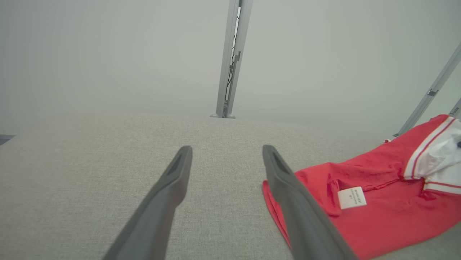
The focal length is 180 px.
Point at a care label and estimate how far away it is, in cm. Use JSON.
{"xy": [351, 195], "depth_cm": 26.4}
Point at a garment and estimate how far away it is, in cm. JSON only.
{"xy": [405, 173], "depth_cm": 30.0}
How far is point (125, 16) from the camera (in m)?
0.54
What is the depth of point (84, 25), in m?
0.54
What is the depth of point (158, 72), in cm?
64.6
